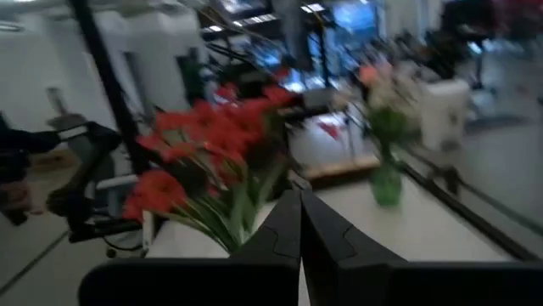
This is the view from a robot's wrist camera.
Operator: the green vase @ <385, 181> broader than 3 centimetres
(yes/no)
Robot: Yes.
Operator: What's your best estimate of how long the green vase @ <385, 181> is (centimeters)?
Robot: 11.7 centimetres.
